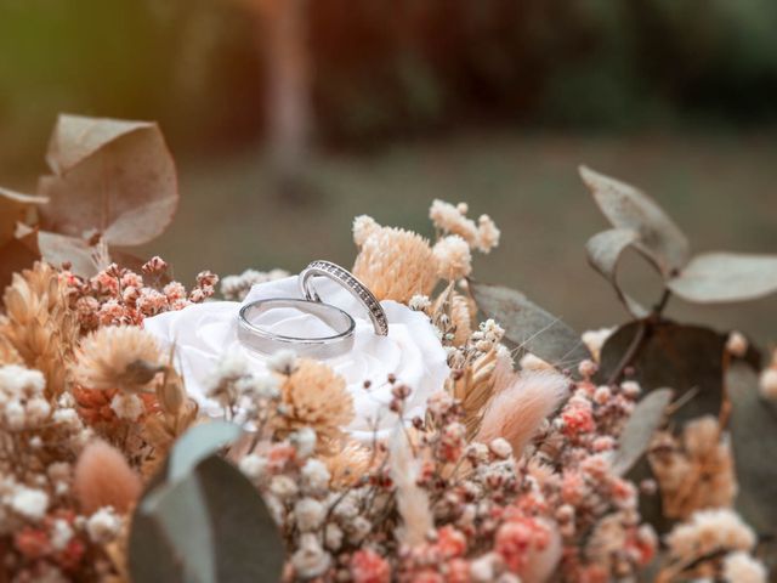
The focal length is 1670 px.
> I want to know how far the white fabric flower at (355, 366) is from the camera. [cm] Reply in plain English.
The depth is 28.7 cm.
> I want to know how far the peach-colored dried flower at (118, 360) is from the camera. [cm] Reply in plain English.
The depth is 25.8 cm.
> I want to know how far the pair of wedding rings is from the camera. [cm] Reply in plain English.
The depth is 30.1 cm.
